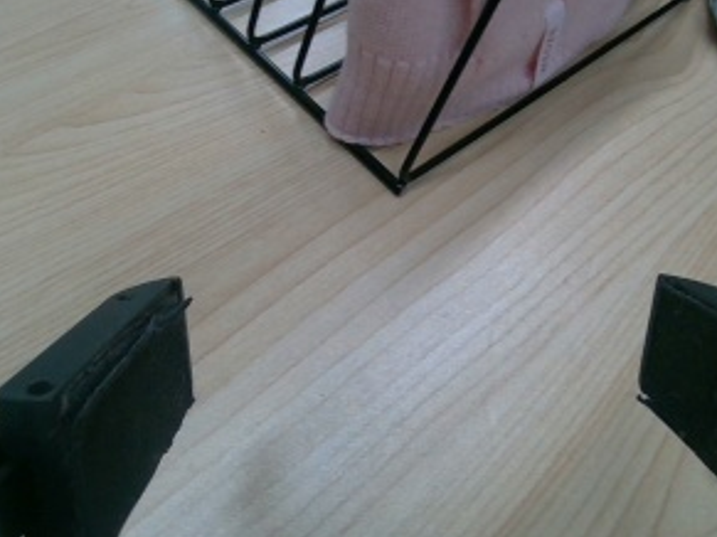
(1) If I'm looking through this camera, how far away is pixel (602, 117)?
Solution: 21.5cm
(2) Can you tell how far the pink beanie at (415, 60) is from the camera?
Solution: 16.7cm
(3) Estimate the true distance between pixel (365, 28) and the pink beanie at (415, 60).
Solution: 1.8cm
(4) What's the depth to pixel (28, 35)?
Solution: 22.9cm
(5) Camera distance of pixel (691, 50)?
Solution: 23.8cm
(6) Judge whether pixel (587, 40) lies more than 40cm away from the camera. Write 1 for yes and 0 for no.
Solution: 0
